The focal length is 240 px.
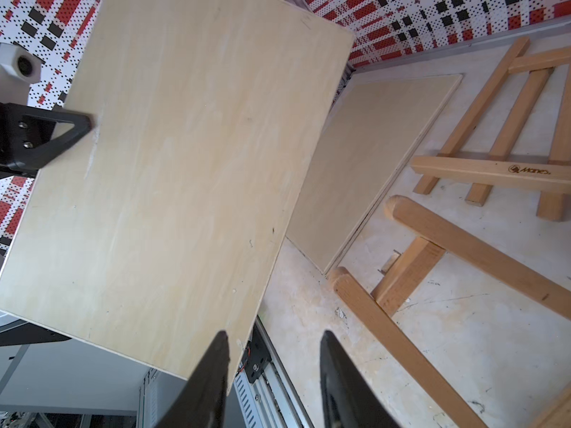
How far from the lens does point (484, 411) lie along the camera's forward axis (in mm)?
285

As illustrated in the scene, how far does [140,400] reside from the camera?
33.72 inches

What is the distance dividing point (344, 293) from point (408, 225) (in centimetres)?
6.7

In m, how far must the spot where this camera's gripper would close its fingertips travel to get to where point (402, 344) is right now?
0.155

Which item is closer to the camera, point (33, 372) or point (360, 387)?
point (360, 387)

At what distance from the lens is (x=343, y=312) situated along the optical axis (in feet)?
1.478

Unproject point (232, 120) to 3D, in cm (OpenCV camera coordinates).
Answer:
(-6.0, -10.0, 26.7)

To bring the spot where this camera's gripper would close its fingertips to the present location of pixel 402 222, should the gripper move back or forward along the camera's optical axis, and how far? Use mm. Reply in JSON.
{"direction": "forward", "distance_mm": 89}

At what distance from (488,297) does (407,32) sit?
0.601 m

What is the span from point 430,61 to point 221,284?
2.118 feet

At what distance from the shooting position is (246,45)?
26.7 cm

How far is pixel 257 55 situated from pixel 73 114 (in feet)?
0.713

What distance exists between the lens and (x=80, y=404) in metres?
0.799

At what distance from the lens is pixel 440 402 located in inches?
8.51

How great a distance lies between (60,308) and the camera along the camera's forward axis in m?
0.247

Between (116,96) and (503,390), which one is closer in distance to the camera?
(116,96)

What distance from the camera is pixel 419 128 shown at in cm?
50.8

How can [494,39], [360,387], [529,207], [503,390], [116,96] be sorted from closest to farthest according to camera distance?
1. [360,387]
2. [116,96]
3. [503,390]
4. [529,207]
5. [494,39]

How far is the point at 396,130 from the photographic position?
546mm

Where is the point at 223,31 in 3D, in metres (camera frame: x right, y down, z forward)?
(-0.071, -0.193, 0.265)

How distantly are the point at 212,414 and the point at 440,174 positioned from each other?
0.448m

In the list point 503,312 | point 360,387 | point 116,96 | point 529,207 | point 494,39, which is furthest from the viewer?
point 494,39

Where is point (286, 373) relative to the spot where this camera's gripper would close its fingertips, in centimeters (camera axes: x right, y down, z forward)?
(0.7, 24.4, 38.4)

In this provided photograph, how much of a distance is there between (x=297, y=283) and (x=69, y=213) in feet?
1.428

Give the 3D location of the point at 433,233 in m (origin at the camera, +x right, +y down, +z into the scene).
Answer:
(0.110, 0.013, 0.189)

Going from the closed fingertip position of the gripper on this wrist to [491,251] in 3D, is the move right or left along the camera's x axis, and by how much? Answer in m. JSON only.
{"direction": "right", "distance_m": 0.163}

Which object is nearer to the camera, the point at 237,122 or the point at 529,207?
the point at 237,122
